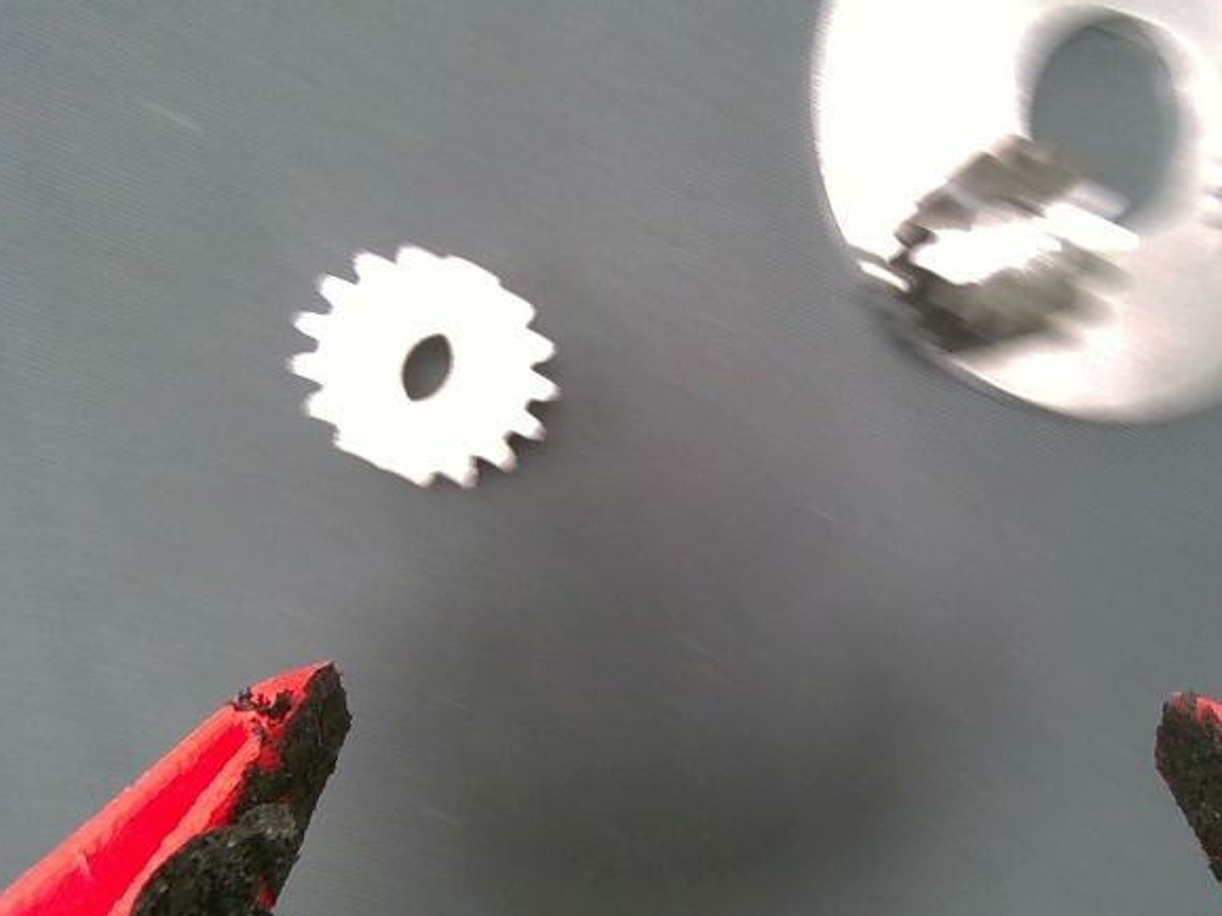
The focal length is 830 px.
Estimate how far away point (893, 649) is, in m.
0.21
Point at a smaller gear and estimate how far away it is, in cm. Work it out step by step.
Position in the image: (414, 296)
Opposite edges: (376, 463), (474, 267)
Span in pixels = √((474 − 376)² + (463 − 267)²) = 219 px
Real span ≈ 4.2 cm
Distance = focal length × real span ÷ span in pixels = 830 × 4.2 ÷ 219 = 15.9 cm
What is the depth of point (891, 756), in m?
0.21
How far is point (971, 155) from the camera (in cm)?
19.4
